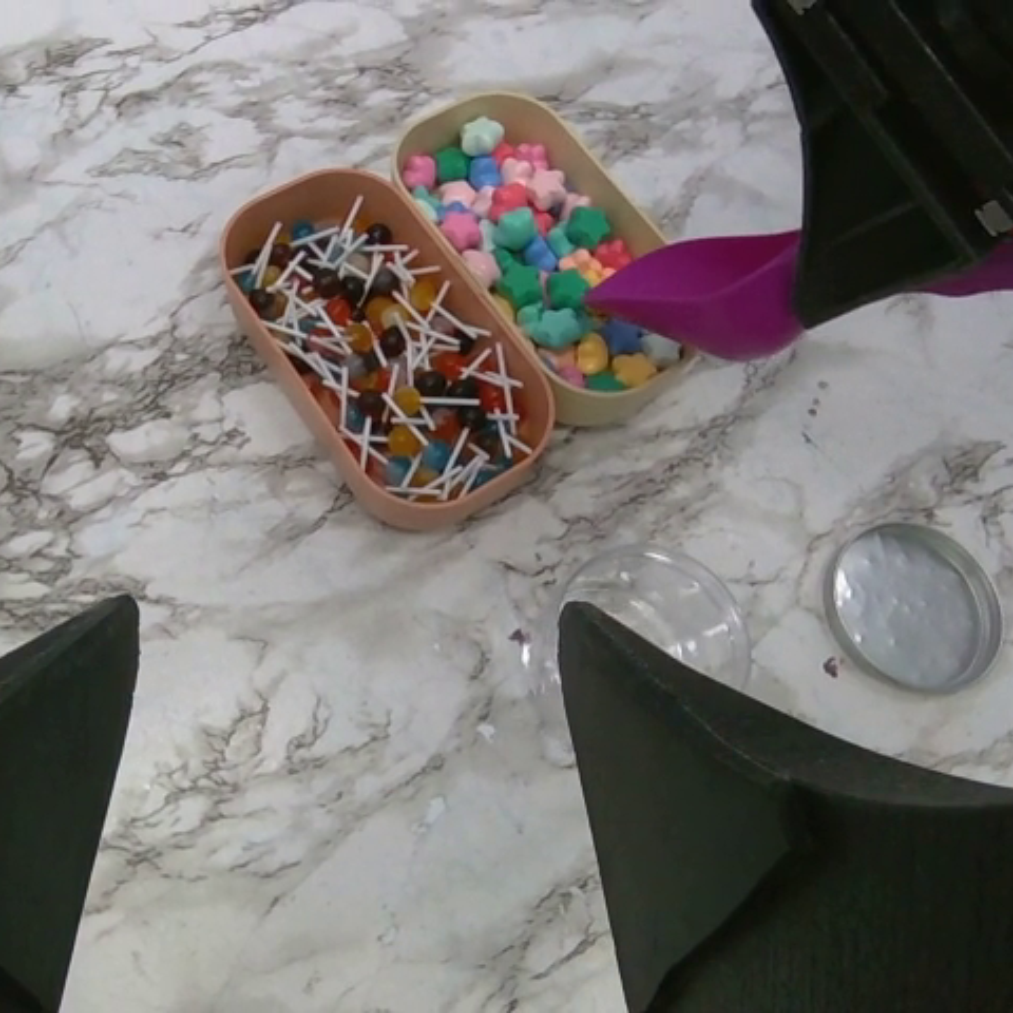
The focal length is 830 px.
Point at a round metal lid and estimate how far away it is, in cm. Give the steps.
Pixel: (912, 604)
Edges: (832, 558), (994, 656)
Apparent span = √((994 − 832)² + (656 − 558)²) = 189 px
Real span ≈ 9.2 cm
Depth = focal length × real span / apparent span = 830 × 9.2 / 189 = 40.4 cm
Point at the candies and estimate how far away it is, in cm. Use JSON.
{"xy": [530, 243], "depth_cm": 43.9}
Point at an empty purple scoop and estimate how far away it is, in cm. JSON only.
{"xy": [710, 294], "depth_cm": 33.9}
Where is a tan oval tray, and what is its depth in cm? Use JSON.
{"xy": [634, 397], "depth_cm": 39.7}
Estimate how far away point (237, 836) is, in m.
0.354
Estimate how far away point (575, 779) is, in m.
0.371
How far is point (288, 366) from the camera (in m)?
0.384
